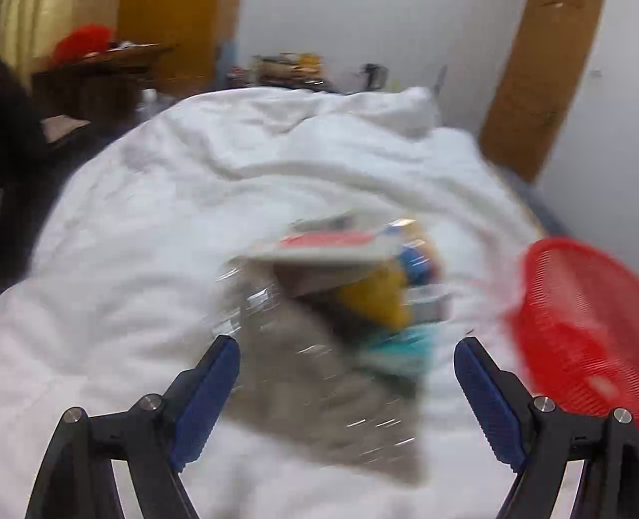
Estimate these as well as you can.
* **proximity winner the spot at (x=384, y=10) vs the bed at (x=162, y=190):** The bed at (x=162, y=190).
* **larger camera distance the spot at (x=192, y=30) or the spot at (x=563, y=364):** The spot at (x=192, y=30).
* **the spot at (x=401, y=123) distance from lens:** 73.0 centimeters.
* **distant one of the spot at (x=203, y=490), the spot at (x=386, y=255):** The spot at (x=386, y=255).
* **estimated 3D distance, the spot at (x=192, y=30) to the bed at (x=162, y=190):** 190.9 centimeters.
* **distance camera to the spot at (x=207, y=339):** 21.8 centimeters.
